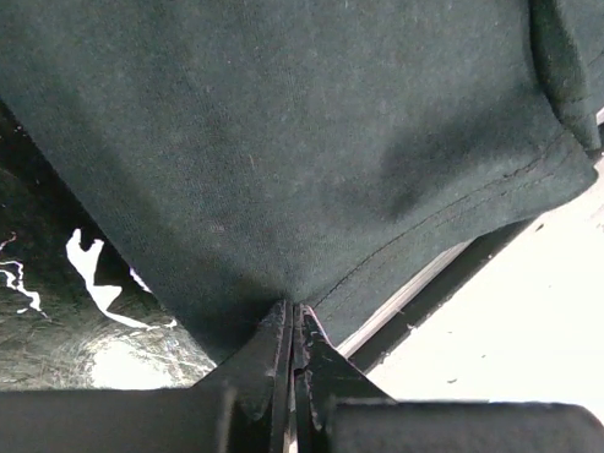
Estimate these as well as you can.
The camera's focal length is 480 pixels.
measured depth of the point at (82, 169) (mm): 96
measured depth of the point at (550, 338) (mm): 304
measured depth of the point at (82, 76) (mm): 89
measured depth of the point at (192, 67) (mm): 101
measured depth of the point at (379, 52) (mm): 127
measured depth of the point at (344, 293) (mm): 156
